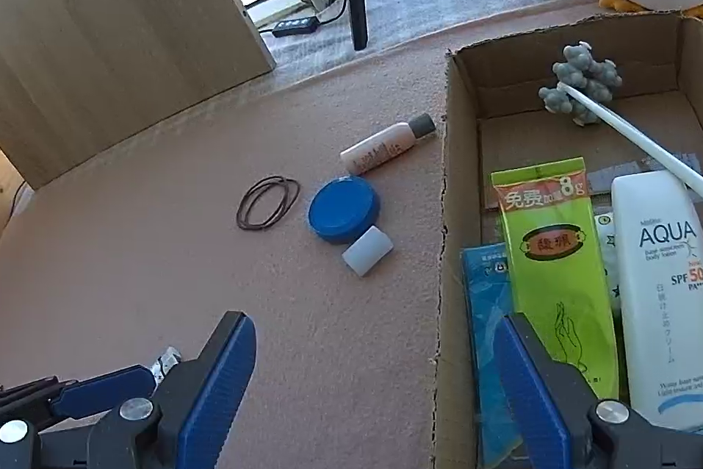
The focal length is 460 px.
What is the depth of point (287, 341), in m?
0.28
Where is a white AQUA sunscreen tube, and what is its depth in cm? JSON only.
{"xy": [668, 309], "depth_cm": 15.1}
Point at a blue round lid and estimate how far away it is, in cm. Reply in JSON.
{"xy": [341, 211], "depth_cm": 30.8}
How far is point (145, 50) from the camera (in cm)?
48.2
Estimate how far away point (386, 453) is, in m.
0.21
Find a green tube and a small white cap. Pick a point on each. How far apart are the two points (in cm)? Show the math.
Green tube: pixel (559, 273), depth ≈ 18.3 cm
Small white cap: pixel (367, 250), depth ≈ 28.2 cm
Offset in the image plane ≈ 8.4 cm
Depth offset = 28.2 - 18.3 = 9.9 cm
Straight-line distance = √(offset in the image plane² + depth offset²) = √(8.4² + 9.9²) = 13.0 cm
